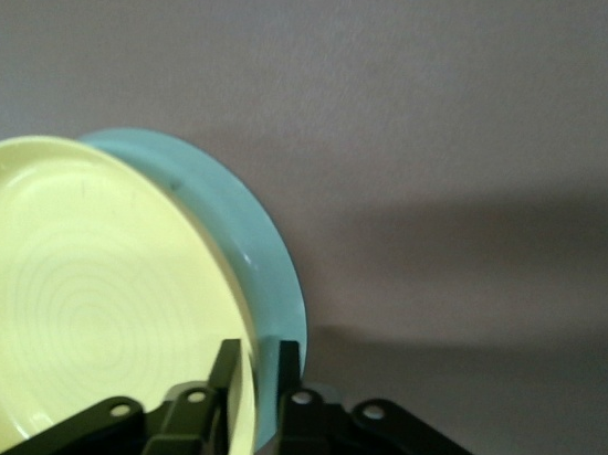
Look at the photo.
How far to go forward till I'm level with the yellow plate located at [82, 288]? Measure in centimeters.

Looks like 4.1 cm.

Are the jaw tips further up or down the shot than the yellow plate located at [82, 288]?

In the shot, the jaw tips appear further down.

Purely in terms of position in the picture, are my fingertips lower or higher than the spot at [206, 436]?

In the picture, the fingertips appear higher than the spot at [206, 436].

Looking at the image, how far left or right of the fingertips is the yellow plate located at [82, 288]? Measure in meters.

From here, 0.087 m to the left.

